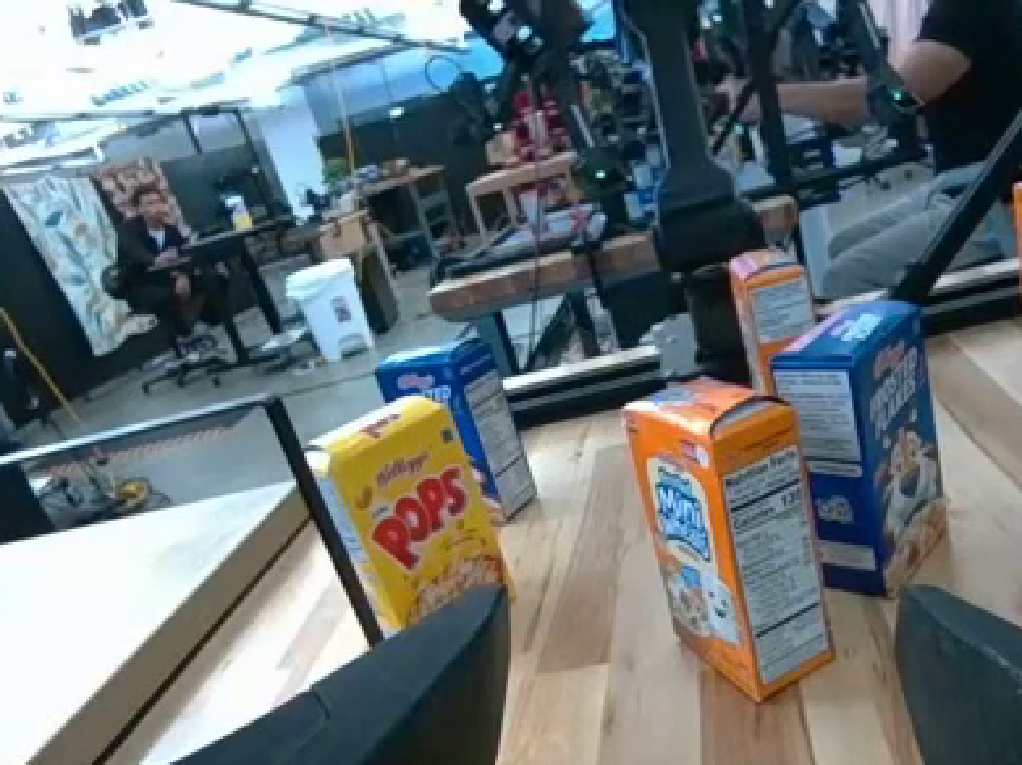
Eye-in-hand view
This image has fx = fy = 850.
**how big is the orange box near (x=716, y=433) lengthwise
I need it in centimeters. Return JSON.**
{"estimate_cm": 13.4}

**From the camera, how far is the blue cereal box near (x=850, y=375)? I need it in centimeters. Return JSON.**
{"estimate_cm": 35.7}

